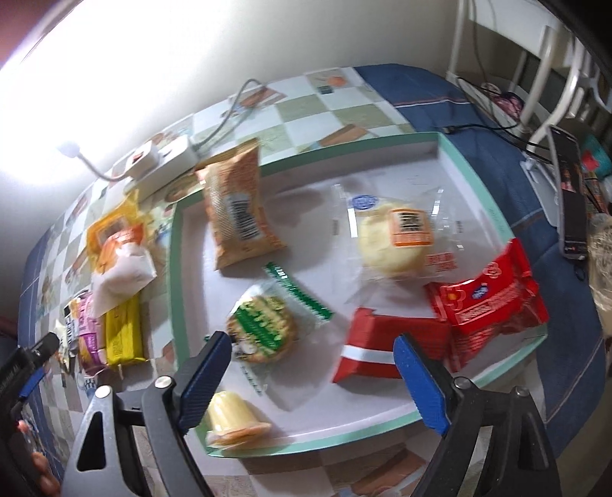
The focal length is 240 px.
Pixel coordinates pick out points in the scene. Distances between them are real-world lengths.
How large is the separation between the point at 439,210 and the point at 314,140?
15.7 cm

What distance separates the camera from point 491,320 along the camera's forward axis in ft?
0.39

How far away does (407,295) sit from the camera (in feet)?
0.56

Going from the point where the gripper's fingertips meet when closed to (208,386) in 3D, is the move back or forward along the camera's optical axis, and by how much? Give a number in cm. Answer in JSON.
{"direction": "back", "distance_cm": 5.2}

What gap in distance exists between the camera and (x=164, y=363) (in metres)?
0.18

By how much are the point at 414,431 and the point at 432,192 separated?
0.21m

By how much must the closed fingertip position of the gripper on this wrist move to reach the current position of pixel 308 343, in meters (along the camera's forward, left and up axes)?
(0.039, 0.002, -0.019)

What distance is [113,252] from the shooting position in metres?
0.17

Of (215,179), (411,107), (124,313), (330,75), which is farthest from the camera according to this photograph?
(330,75)

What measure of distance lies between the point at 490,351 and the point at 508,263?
7.6 centimetres

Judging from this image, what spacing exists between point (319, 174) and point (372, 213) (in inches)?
3.42

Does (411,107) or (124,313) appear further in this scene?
(411,107)

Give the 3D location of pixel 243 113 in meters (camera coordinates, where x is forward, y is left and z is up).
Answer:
(0.284, 0.100, 0.233)

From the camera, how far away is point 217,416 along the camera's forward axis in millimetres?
132

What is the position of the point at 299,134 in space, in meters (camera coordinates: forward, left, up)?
(0.250, 0.013, 0.163)

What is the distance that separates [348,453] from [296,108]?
39.2 cm

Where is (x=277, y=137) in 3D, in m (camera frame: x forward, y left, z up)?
(0.254, 0.041, 0.162)

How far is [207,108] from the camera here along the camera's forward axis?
299mm

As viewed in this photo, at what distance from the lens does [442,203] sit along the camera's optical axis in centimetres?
19.6

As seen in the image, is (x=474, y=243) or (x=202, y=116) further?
(x=202, y=116)

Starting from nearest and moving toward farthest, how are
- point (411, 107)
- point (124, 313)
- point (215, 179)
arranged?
1. point (215, 179)
2. point (124, 313)
3. point (411, 107)

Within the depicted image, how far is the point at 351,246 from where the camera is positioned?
19.1cm

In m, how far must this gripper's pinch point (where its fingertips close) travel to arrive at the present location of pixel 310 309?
0.04

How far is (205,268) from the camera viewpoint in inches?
7.89

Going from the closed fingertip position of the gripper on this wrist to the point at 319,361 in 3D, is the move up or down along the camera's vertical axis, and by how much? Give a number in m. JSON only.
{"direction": "down", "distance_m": 0.031}

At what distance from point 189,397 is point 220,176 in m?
0.15

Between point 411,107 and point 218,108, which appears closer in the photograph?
point 411,107
